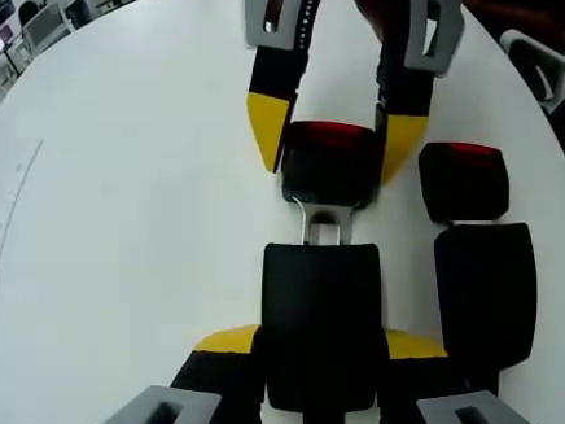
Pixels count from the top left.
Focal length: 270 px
(1) Which is farther from the spot the photo was taken from, the spot at pixel column 209, row 353 or the spot at pixel column 346, row 56?
Solution: the spot at pixel column 346, row 56
(2) Which is farther from the spot the photo was taken from, the spot at pixel column 144, row 256 or the spot at pixel column 478, row 86?
Solution: the spot at pixel column 478, row 86
(3) Which is farther from the spot the photo was taken from, the spot at pixel column 198, row 57 or the spot at pixel column 307, row 108?
Solution: the spot at pixel column 198, row 57
(4) Is the camera more than 230 millimetres away from the spot at pixel column 166, row 353? (yes/no)
Solution: no
